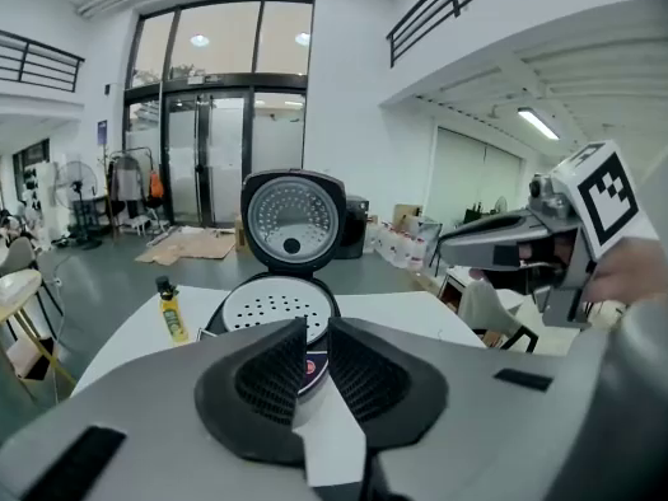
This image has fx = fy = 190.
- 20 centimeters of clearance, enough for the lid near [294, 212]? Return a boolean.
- False
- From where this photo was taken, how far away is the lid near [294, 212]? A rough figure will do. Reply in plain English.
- The distance between the lens and the lid near [294, 212] is 19 inches.
